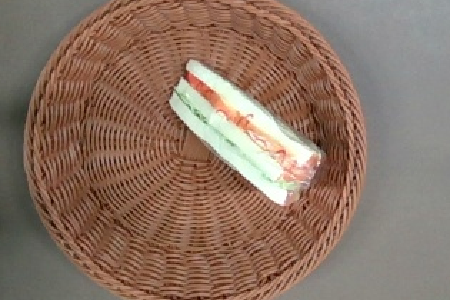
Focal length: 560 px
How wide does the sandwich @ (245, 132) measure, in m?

0.054

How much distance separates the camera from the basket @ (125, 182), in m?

0.515

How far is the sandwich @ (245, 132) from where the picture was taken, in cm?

43.3

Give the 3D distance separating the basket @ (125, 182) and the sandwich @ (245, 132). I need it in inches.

5.9

